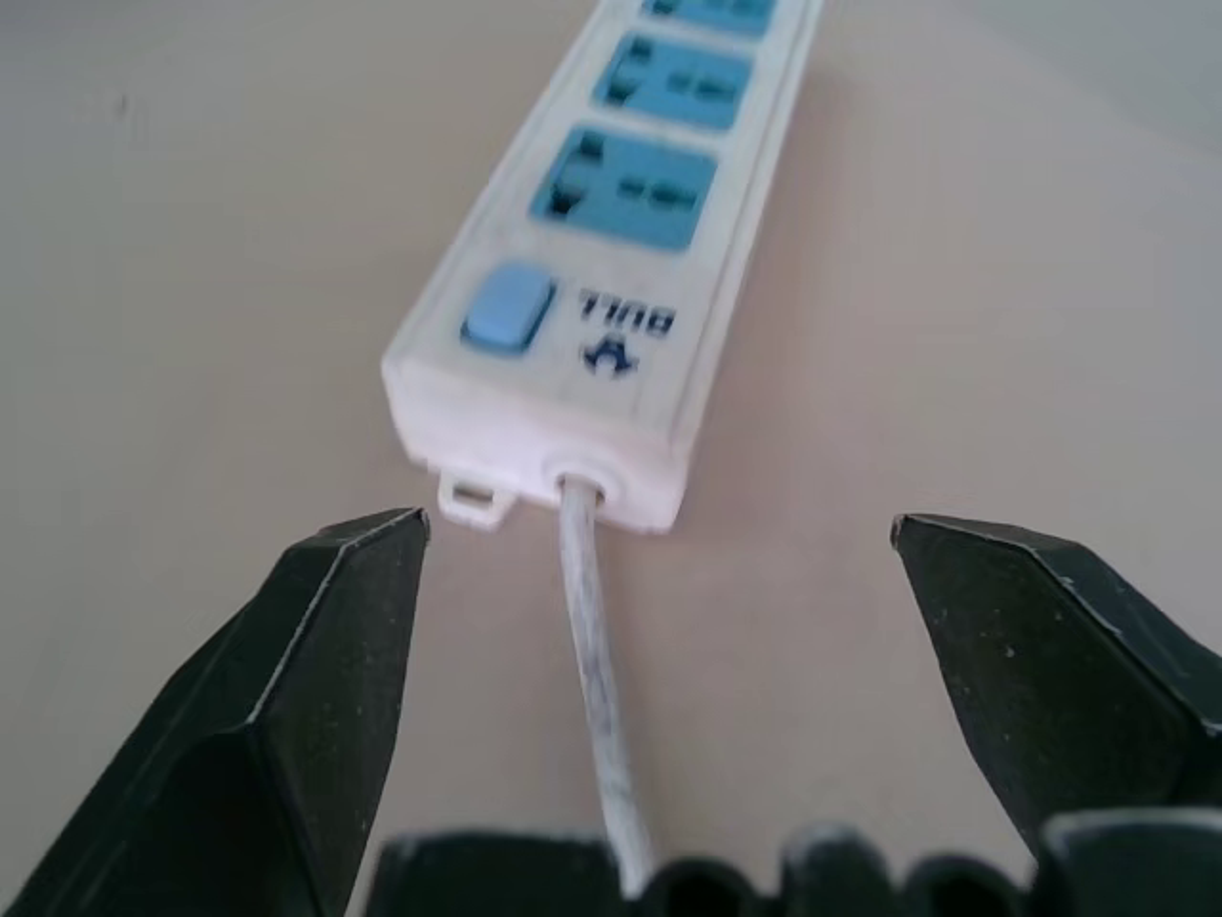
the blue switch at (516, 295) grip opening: 1.3 cm.
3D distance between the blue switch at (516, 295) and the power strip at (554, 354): 1.4 cm.
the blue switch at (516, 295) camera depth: 14.2 cm.
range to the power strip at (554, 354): 14.0 cm.
